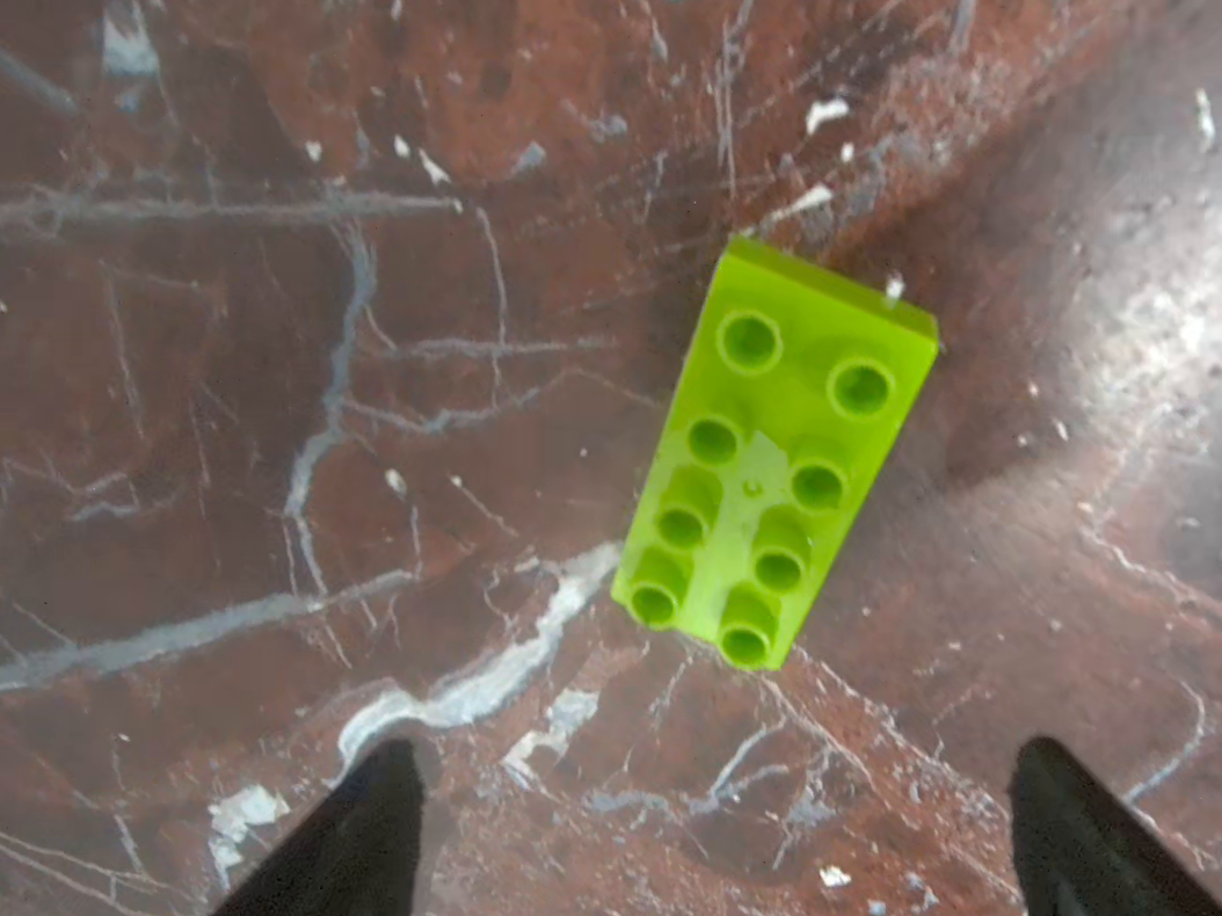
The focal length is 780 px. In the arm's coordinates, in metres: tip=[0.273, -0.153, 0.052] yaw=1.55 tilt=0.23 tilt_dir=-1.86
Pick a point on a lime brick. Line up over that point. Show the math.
Lime brick: pixel (771, 453)
Spot straight below the gripper: (759, 605)
Offset right in the image ≈ 0.002 m
Offset up in the image ≈ 0.024 m
Image right, in the arm's axes = (cos(yaw), sin(yaw)) = (cos(1.55), sin(1.55)) = (0.021, 1.000)
Image up, in the arm's axes = (-sin(yaw), cos(yaw)) = (-1.000, 0.021)
Move = offset right · image right + offset up · image up = 0.002 · (0.021, 1.000) + 0.024 · (-1.000, 0.021) = (-0.024, 0.003) m
Target = tip + move = (0.273, -0.153) + (-0.024, 0.003) = (0.249, -0.150) m
Length of the move = √((-0.024)² + 0.003²) = 0.024 m
Lined up before moving (within 0.02 m)? 0.024 ≥ 0.02, so no
